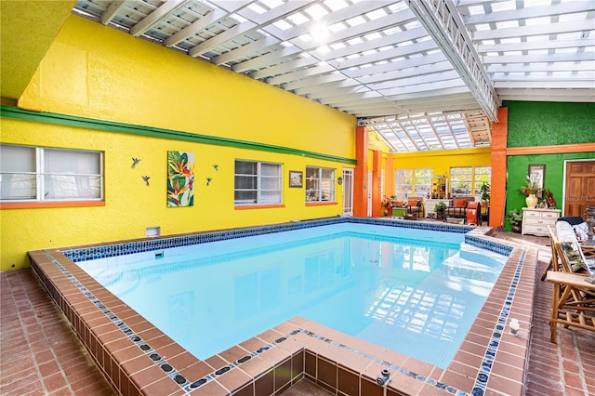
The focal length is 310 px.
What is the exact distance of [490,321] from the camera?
2.76 metres

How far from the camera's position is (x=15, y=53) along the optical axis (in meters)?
3.04

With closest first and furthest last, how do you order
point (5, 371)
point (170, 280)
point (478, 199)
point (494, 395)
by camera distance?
point (494, 395) → point (5, 371) → point (170, 280) → point (478, 199)

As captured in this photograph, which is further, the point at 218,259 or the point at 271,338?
the point at 218,259

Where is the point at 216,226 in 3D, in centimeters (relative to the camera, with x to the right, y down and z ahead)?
(-202, 70, 772)

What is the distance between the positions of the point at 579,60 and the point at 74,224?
1012 centimetres

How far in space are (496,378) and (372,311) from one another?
2048mm

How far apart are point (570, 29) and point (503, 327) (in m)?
5.28

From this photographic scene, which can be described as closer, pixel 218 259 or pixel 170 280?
pixel 170 280

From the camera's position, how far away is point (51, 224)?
5.28m

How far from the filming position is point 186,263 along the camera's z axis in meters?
5.84

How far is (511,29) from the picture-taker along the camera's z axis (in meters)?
5.41

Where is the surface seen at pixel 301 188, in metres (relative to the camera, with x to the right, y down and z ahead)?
(0.14, -0.32, 10.20)

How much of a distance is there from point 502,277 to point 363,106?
783 cm

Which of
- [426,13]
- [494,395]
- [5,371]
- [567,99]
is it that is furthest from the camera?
[567,99]

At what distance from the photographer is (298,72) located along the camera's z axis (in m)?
7.94

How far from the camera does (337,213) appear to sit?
11898 millimetres

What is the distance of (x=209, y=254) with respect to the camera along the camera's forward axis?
647 cm

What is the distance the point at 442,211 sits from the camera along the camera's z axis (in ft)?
37.5

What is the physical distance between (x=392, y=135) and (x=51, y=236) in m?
13.4

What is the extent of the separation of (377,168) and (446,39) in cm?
996

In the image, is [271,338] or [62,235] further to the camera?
[62,235]

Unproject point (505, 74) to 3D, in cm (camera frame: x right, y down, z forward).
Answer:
(519, -308, 778)
